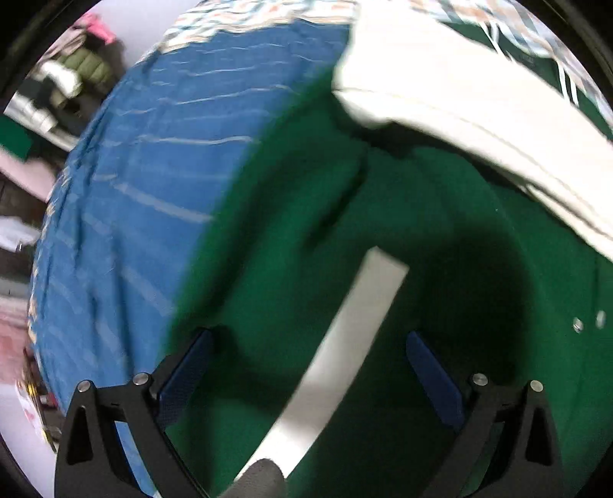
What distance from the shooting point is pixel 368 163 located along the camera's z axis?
0.132m

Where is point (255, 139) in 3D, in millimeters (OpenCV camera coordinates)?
(-44, -96, 169)

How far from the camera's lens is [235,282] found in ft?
0.406

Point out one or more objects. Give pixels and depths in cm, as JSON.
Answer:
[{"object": "blue striped bedspread", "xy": [153, 153], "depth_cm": 20.4}, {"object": "green jacket", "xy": [383, 215], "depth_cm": 12.2}]

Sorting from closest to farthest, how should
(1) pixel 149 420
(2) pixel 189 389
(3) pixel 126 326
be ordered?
(1) pixel 149 420
(2) pixel 189 389
(3) pixel 126 326

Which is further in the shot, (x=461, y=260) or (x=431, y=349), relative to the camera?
(x=461, y=260)

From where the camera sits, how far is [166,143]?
0.202m

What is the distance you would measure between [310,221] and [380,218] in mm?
38

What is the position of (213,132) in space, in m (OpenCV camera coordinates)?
(-0.090, -0.119, 0.185)

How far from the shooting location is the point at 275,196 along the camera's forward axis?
0.128 metres

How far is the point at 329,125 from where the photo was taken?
0.453 ft

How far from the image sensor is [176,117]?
21.1 centimetres

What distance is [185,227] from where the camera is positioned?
6.51 inches

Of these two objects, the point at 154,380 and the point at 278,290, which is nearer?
the point at 154,380

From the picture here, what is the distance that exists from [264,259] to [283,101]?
0.149 meters

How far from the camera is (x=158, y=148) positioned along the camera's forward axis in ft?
0.668

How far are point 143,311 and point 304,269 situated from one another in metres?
0.149

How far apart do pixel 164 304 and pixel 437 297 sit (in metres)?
0.186
